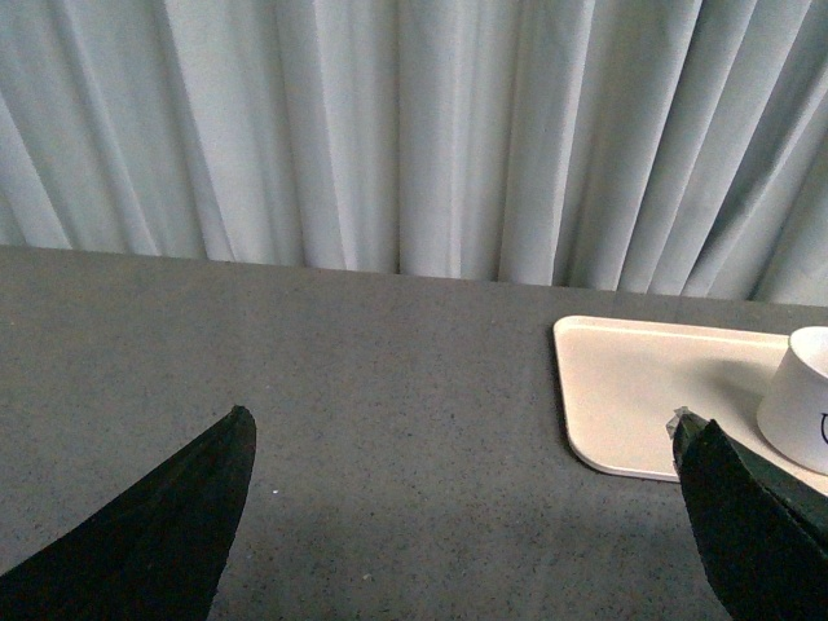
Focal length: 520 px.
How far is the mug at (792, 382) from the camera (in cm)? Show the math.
Physical size ≈ 9.8 cm
Edges: (792, 333), (792, 459)
Size in pixels = 459 − 333 = 126 px
Distance from the camera = focal length × physical size / size in pixels = 520 × 9.8 / 126 = 40.4 cm
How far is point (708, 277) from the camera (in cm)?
63.9
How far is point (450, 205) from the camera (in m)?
0.618
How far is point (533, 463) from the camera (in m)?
0.401
